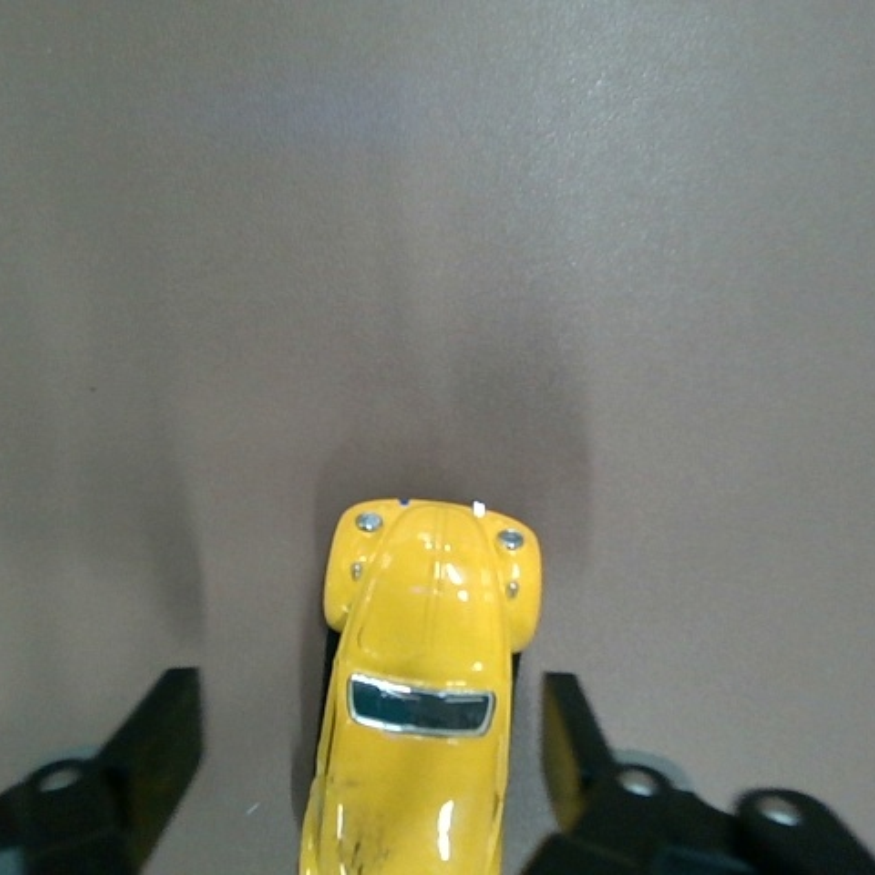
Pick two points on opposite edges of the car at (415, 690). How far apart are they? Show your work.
True size ≈ 3.7 cm
Opposite edges: (326, 682), (511, 699)
Apparent size = √((511 - 326)² + (699 - 682)²) = 186 px
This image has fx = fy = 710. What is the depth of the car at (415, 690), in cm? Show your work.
Depth = focal length × true size / apparent size = 710 × 3.7 / 186 = 14.1 cm
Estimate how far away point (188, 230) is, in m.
0.164
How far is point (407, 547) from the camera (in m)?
0.139
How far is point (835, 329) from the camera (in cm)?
16.6
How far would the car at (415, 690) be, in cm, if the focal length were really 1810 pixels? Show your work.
Depth = focal length × true size / apparent size = 1810 × 3.7 / 186 = 36.0 cm
